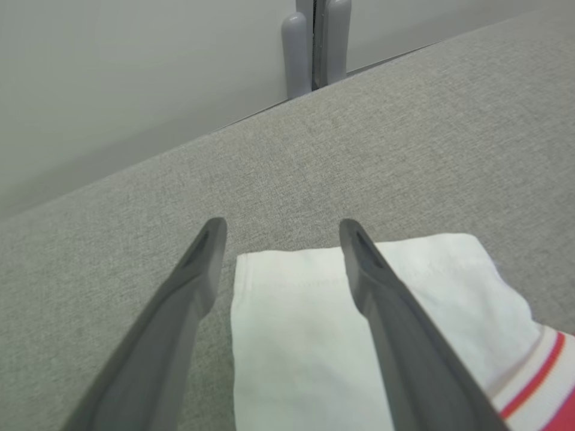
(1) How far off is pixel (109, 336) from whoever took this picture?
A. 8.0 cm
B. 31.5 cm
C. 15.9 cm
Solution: C.
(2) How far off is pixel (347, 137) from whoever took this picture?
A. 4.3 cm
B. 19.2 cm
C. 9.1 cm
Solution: B.
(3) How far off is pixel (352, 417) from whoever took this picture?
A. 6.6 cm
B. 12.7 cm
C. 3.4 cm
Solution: B.
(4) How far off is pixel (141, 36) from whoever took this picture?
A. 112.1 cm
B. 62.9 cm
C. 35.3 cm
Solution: C.
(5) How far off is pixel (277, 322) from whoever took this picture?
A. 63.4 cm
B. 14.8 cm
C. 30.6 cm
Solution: B.
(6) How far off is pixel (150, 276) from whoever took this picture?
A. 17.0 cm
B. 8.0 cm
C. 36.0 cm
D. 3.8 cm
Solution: A.
